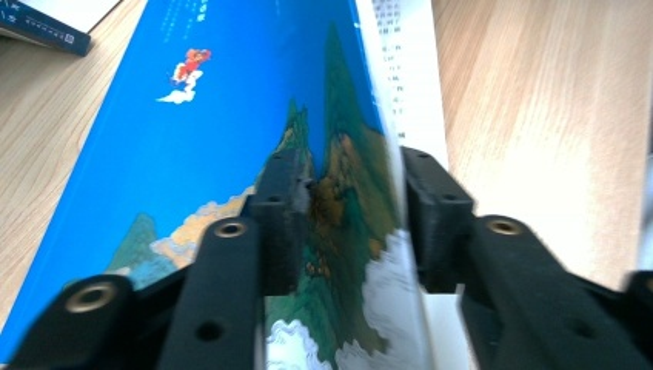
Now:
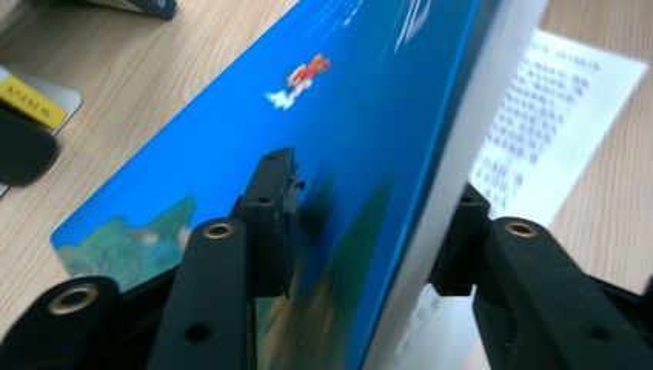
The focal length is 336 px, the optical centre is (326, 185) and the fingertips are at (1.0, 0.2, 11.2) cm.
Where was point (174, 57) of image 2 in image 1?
[80, 98]
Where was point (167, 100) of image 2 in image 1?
[62, 149]
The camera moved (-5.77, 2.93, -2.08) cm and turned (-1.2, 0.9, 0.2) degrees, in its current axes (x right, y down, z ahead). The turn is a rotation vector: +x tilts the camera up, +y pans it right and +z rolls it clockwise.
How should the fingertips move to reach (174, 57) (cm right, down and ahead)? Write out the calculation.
Match in image 1: (80, 98)
Lens distortion: small
With the camera's turn undone = (80, 98) rotated by (1.2, -0.9, -0.2) degrees = (70, 90)
Disparity in x = 70 - 174 = -104 px
Pixels from centre = 70 - 326 = -256 px
Depth = (focal length × move right - pixels from centre × move ahead) / disparity = (336 × (-5.77) - (-256) × (-2.08)) / (-104) = (-1938.72 - 532.48) / (-104) = -2471.2 / (-104) = 23.8 cm
Right of the camera = (x - centre x) × depth / focal length = (174 - 326) × 23.8 / 336 = -10.8 cm
Down from the camera = (y - centre y) × depth / focal length = (57 - 185) × 23.8 / 336 = -9.1 cm
From the fingertips = (right, down, depth) - fingertips = (-10.8, -9.1, 23.8) - (1.0, 0.2, 11.2) = (-11.8, -9.3, 12.6) cm
Between the fingers? no
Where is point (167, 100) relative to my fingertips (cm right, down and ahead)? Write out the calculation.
Match in image 1: (62, 149)
Lens distortion: small
With the camera's turn undone = (62, 149) rotated by (1.2, -0.9, -0.2) degrees = (53, 142)
Disparity in x = 53 - 167 = -114 px
Pixels from centre = 53 - 326 = -273 px
Depth = (focal length × move right - pixels from centre × move ahead) / disparity = (336 × (-5.77) - (-273) × (-2.08)) / (-114) = (-1938.72 - 567.84) / (-114) = -2506.56 / (-114) = 22.0 cm
Right of the camera = (x - centre x) × depth / focal length = (167 - 326) × 22.0 / 336 = -10.4 cm
Down from the camera = (y - centre y) × depth / focal length = (100 - 185) × 22.0 / 336 = -5.6 cm
From the fingertips = (right, down, depth) - fingertips = (-10.4, -5.6, 22.0) - (1.0, 0.2, 11.2) = (-11.4, -5.8, 10.8) cm
Between the fingers? no
